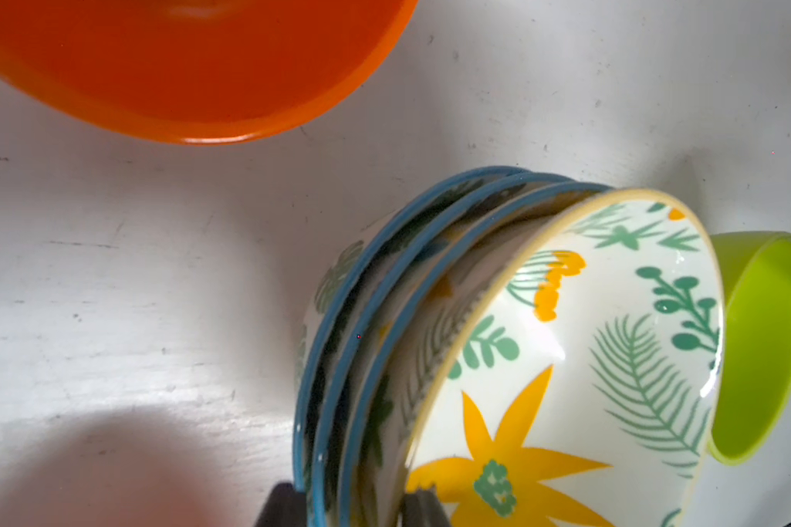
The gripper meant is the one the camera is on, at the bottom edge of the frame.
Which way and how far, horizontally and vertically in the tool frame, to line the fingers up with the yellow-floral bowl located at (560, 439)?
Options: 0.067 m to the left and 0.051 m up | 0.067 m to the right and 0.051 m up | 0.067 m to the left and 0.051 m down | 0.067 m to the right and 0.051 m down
0.067 m to the right and 0.051 m down
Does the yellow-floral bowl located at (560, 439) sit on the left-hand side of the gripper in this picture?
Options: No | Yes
No
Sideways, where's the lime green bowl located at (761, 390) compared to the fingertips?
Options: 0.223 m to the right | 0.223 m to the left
0.223 m to the right
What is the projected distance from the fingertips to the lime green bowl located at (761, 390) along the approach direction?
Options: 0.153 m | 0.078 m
0.153 m
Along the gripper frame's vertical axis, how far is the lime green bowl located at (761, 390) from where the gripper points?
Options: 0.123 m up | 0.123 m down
0.123 m down
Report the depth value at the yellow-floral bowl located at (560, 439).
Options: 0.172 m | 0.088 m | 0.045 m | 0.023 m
0.172 m
